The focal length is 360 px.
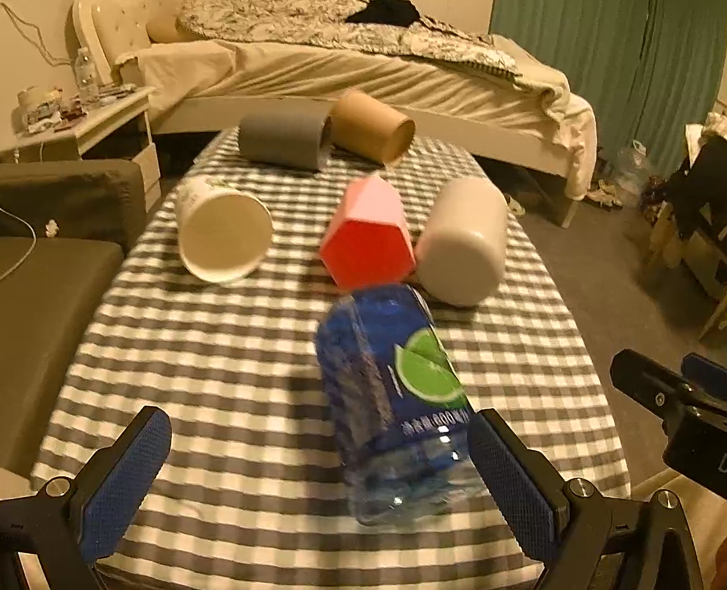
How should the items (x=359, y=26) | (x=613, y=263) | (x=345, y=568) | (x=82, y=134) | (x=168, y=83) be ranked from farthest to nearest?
(x=613, y=263)
(x=359, y=26)
(x=168, y=83)
(x=82, y=134)
(x=345, y=568)

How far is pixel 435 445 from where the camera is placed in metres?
0.130

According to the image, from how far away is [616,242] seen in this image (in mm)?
1585

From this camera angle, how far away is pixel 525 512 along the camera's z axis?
0.071 m

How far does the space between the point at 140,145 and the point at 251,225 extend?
1210 millimetres

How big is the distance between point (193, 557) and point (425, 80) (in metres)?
1.374

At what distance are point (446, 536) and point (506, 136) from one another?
1404 millimetres

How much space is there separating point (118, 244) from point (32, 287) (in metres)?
0.205

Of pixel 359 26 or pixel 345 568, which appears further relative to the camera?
pixel 359 26

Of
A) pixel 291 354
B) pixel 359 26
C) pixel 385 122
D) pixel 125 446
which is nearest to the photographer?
pixel 125 446

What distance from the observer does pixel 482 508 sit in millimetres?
168

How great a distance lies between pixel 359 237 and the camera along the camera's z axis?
0.246 m

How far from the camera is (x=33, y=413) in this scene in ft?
1.095

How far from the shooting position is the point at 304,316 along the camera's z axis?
25.0cm

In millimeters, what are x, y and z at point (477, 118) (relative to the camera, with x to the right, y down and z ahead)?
(449, -665, 1214)

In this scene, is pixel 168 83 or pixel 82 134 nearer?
pixel 82 134

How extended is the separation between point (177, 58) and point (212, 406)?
136.7 centimetres

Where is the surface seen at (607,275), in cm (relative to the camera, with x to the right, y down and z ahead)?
(107.3, -9.6, 132.5)

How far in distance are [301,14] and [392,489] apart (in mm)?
1911

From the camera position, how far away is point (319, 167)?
1.355ft

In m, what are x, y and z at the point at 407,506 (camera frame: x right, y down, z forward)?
(0.021, 0.089, 0.134)

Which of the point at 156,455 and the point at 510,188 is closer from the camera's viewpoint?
the point at 156,455

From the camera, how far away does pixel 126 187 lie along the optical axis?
556mm
